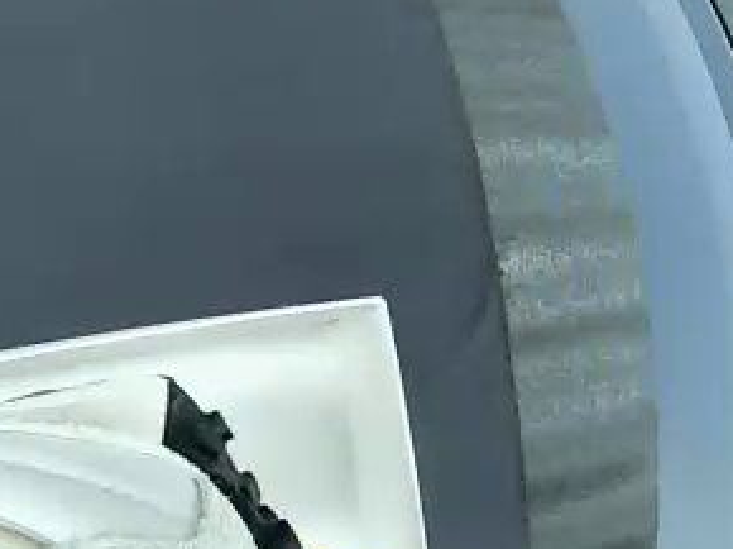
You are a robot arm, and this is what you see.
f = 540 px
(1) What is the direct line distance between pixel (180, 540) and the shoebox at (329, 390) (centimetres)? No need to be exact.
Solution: 25
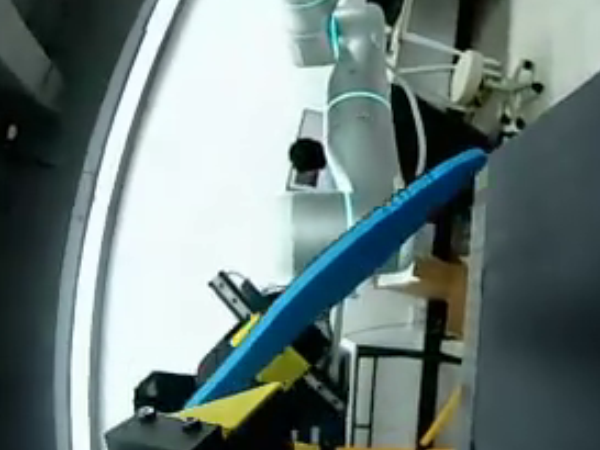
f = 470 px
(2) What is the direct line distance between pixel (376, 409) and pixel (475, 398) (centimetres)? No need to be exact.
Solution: 242
